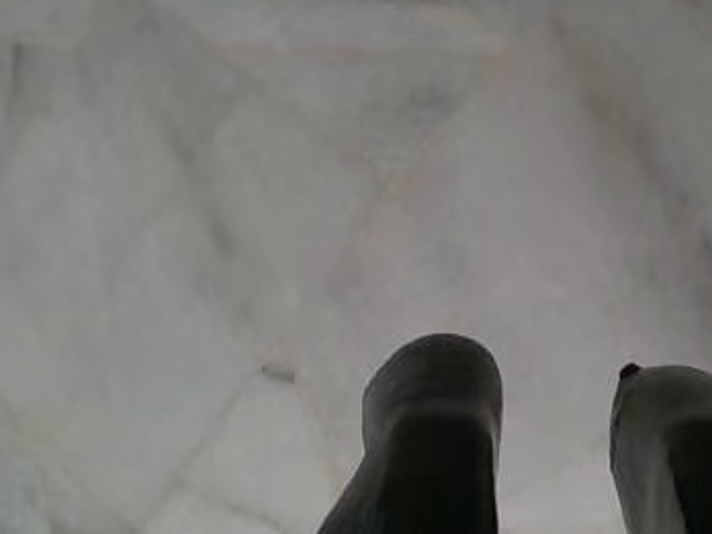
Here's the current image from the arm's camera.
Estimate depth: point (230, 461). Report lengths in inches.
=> About 29.3 inches.
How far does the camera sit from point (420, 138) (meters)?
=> It's roughly 0.690 meters from the lens.
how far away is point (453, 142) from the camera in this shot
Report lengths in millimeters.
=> Roughly 680 millimeters from the viewpoint.
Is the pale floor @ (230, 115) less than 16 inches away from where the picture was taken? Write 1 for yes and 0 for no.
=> 0
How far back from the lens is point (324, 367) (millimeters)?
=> It's roughly 716 millimeters from the lens.
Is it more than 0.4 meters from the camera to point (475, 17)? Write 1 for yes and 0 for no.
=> 1
